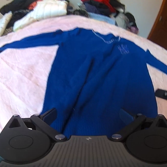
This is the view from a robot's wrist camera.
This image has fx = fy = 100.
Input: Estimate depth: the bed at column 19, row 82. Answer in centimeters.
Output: 25.4 cm or so.
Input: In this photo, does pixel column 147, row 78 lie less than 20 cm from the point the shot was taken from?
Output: No
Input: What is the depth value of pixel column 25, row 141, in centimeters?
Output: Pixel column 25, row 141 sits about 4.6 cm away.
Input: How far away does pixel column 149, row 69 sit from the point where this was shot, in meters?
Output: I'd estimate 0.377 m.
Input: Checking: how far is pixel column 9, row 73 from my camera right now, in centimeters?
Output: Looks like 26.9 cm.
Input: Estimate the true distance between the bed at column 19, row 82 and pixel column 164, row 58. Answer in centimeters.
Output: It's about 84.9 cm.
